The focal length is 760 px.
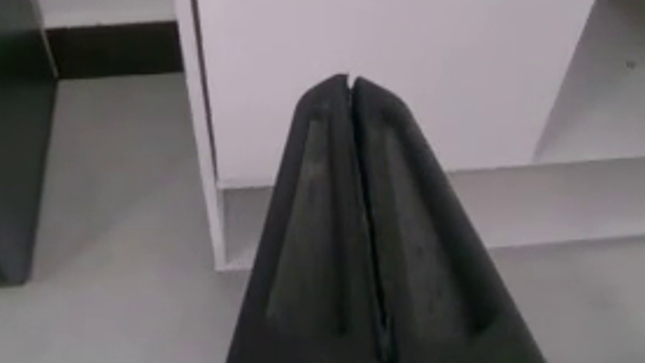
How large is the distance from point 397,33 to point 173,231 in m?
0.298

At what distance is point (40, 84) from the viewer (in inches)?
25.97

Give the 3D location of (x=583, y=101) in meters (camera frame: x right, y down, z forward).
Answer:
(0.191, -0.059, 0.563)

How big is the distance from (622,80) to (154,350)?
1.324 ft

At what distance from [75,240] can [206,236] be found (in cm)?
10.7

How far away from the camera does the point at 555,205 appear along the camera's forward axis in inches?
24.75

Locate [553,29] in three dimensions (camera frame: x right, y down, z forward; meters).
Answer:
(0.128, -0.085, 0.423)

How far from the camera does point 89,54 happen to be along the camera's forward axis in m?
0.707

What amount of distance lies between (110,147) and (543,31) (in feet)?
1.338

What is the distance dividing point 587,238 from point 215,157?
33.4cm

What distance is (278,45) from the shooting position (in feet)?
1.353

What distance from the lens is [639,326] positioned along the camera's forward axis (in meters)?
0.603

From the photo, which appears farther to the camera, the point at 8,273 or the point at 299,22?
the point at 8,273

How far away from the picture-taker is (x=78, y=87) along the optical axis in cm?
72.2

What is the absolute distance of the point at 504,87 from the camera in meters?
0.459

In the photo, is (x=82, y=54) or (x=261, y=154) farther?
(x=82, y=54)

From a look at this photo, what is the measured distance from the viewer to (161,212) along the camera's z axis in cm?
64.0

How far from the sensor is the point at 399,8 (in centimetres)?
39.9

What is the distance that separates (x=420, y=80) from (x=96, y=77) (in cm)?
39.7

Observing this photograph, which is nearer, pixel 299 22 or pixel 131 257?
pixel 299 22

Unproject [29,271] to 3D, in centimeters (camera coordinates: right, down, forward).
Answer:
(-23.3, 7.1, 59.7)
